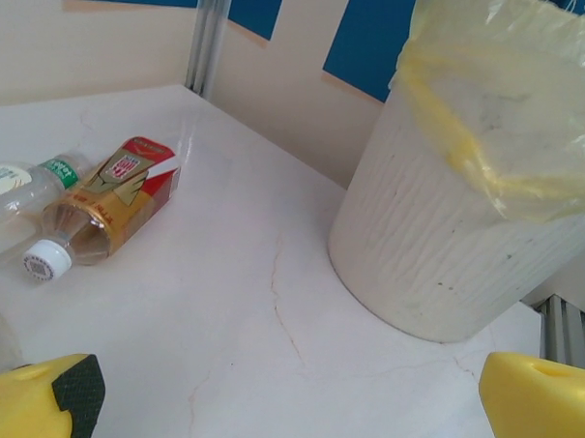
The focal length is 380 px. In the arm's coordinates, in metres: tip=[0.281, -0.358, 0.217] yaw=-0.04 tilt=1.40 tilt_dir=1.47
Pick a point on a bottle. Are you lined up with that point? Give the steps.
Bottle: pixel (100, 213)
Where the gripper would land if it went straight down: below the picture
Error right in the picture: about -0.117 m
Error up in the picture: about 0.203 m
Picture right, in the arm's axes = (cos(yaw), sin(yaw)) = (cos(-0.04), sin(-0.04)) = (0.999, -0.040)
Picture up, in the arm's axes = (-sin(yaw), cos(yaw)) = (0.040, 0.999)
Move = error right * picture right + error up * picture up = -0.117 * (0.999, -0.040) + 0.203 * (0.040, 0.999) = (-0.109, 0.207) m
Target = tip + move = (0.281, -0.358) + (-0.109, 0.207) = (0.172, -0.151) m
Length of the move = sqrt((-0.109)^2 + 0.207^2) = 0.234 m
Lined up (within 0.02 m)? 0.234 >= 0.02, so no
